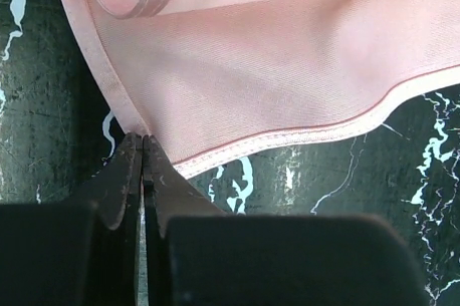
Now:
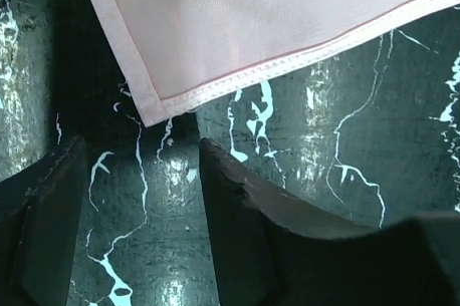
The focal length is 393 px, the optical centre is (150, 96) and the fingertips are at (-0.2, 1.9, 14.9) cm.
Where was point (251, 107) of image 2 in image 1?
[232, 185]
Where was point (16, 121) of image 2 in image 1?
out of view
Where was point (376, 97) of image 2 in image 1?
[351, 179]
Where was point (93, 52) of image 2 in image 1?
[79, 126]
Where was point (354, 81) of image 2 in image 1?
[331, 163]
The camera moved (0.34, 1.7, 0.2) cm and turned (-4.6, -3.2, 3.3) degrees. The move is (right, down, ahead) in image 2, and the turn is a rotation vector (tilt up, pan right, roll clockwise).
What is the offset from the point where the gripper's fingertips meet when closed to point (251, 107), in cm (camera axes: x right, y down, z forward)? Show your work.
In image 1: (232, 185)
Lens distortion: small
With the camera's turn undone = (232, 185) rotated by (4.6, 3.2, -3.3) degrees = (258, 148)
Parallax in y = 148 - 107 = 41 px
Pixels from centre = 148 - 96 = 52 px
Depth = (focal length * move down - pixels from centre * move ahead) / parallax = (393 * 1.7 - 52 * 0.2) / 41 = (668.1 - 10.4) / 41 = 657.7 / 41 = 16.0 cm
Right of the camera = (x - centre x) * depth / focal length = (251 - 150) * 16.0 / 393 = 4.1 cm
Down from the camera = (y - centre y) * depth / focal length = (107 - 96) * 16.0 / 393 = 0.4 cm
Offset = (right, down, depth) - fingertips = (4.1, 0.4, 16.0) - (-0.2, 1.9, 14.9) = (4.3, -1.5, 1.1) cm
Is that point where the fingertips would close? no
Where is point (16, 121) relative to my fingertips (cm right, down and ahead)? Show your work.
In image 1: out of view, so can't triangulate
Depth ~ 15.1 cm
Right of the camera = (x - centre x) * depth / focal length = (16 - 150) * 15.1 / 393 = -5.1 cm
Down from the camera = (y - centre y) * depth / focal length = (121 - 96) * 15.1 / 393 = 1.0 cm
Offset = (right, down, depth) - fingertips = (-5.1, 1.0, 15.1) - (-0.2, 1.9, 14.9) = (-4.9, -0.9, 0.2) cm
Is that point where the fingertips would close? maybe
